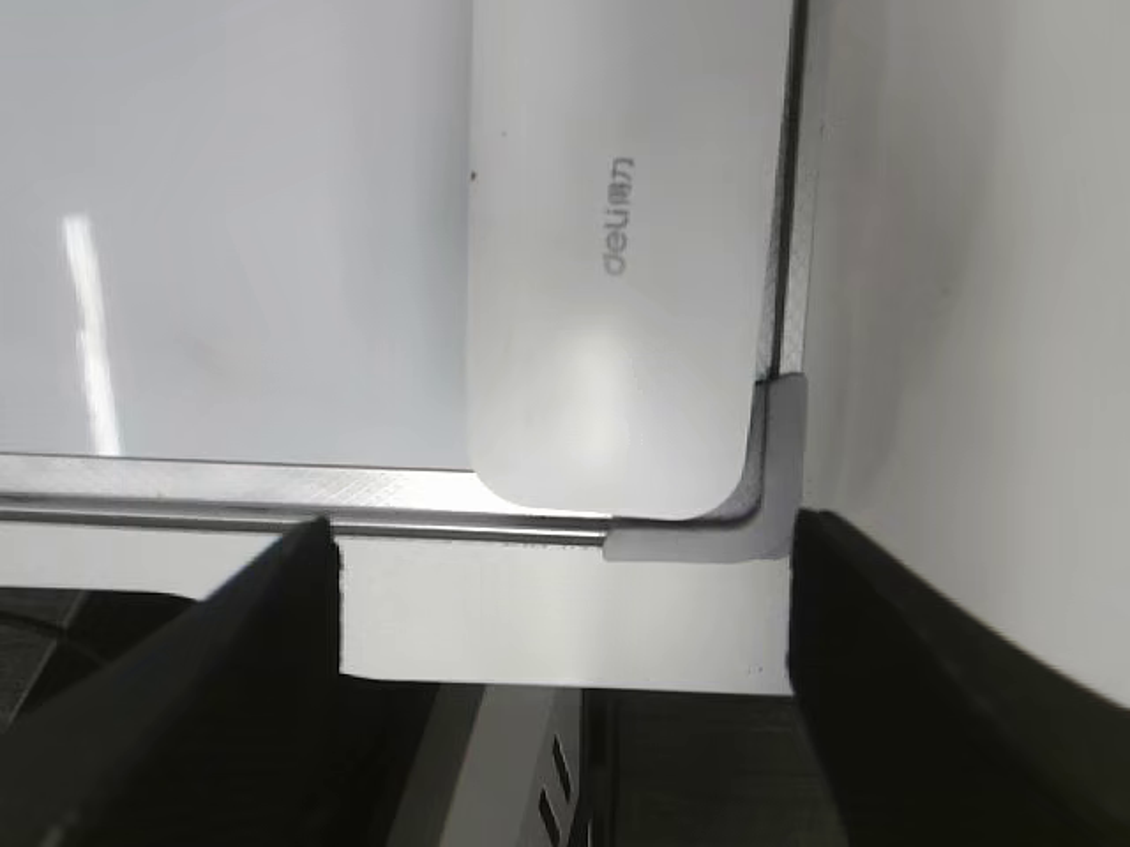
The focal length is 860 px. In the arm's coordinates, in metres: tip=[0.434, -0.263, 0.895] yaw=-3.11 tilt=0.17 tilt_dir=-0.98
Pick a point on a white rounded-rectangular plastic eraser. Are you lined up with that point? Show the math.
White rounded-rectangular plastic eraser: pixel (625, 115)
Spot straight below the gripper: (585, 401)
Error right in the image: about 0.008 m
Error up in the image: about 0.063 m
Image right, in the arm's axes = (cos(yaw), sin(yaw)) = (cos(-3.11), sin(-3.11)) = (-1.000, -0.032)
Image up, in the arm's axes = (-sin(yaw), cos(yaw)) = (0.032, -1.000)
Move = error right * image right + error up * image up = 0.008 * (-1.000, -0.032) + 0.063 * (0.032, -1.000) = (-0.006, -0.063) m
Goal = tip + move = (0.434, -0.263) + (-0.006, -0.063) = (0.428, -0.326) m
Length of the move = sqrt((-0.006)^2 + (-0.063)^2) = 0.063 m
Lined up (within 0.02 m)? 0.063 >= 0.02, so no
